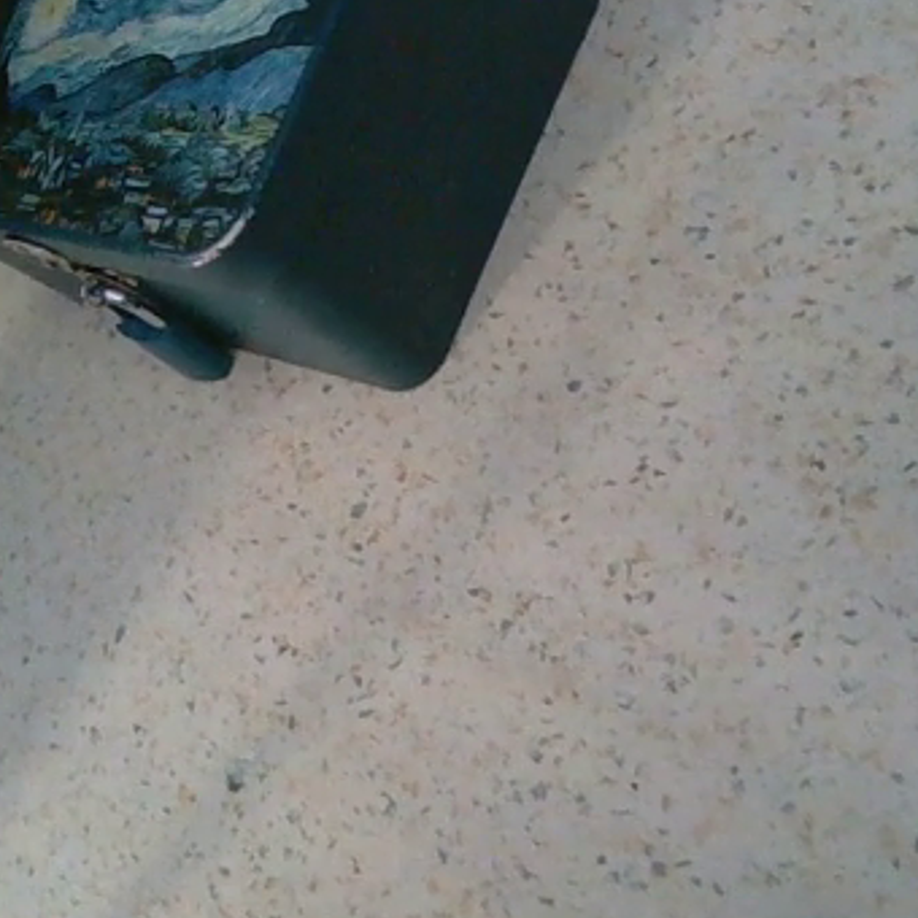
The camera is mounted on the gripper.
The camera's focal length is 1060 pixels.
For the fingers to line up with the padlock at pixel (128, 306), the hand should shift 8.2 centimetres left.
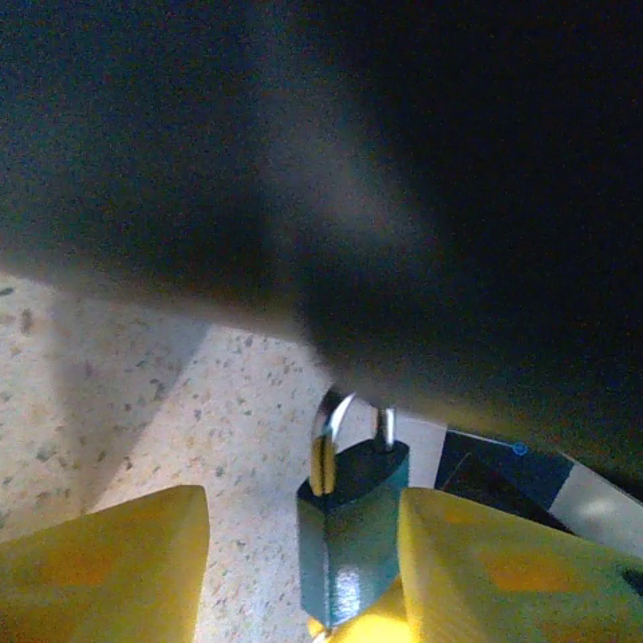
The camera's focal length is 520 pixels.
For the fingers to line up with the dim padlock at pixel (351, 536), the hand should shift 0.9 centimetres right.
